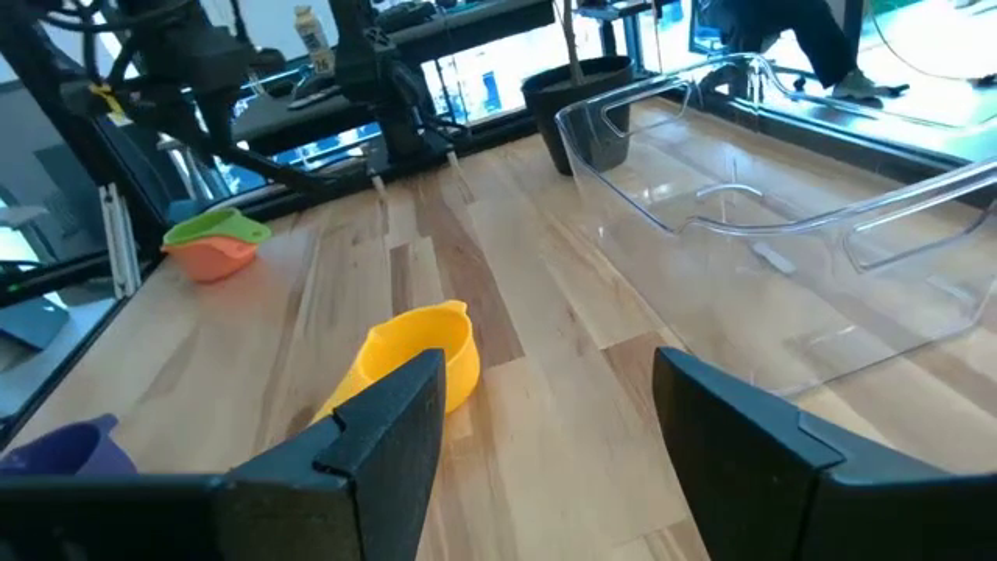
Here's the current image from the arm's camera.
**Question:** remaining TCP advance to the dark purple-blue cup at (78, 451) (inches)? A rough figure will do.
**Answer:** ~6in

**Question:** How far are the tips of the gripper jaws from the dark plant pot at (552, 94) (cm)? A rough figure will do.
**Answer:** ~45cm

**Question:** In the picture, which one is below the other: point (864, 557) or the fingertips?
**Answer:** point (864, 557)

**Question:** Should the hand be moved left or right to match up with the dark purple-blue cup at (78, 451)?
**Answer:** left

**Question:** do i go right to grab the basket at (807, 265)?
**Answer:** yes

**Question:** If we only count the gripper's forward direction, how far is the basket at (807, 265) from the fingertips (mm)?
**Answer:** ~109mm

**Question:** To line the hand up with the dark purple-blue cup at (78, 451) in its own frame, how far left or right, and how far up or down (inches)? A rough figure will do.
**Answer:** left 11in, down 6in

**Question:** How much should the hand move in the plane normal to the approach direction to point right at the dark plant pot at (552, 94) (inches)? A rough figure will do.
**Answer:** right 1in, up 2in

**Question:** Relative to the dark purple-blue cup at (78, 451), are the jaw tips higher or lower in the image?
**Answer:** higher

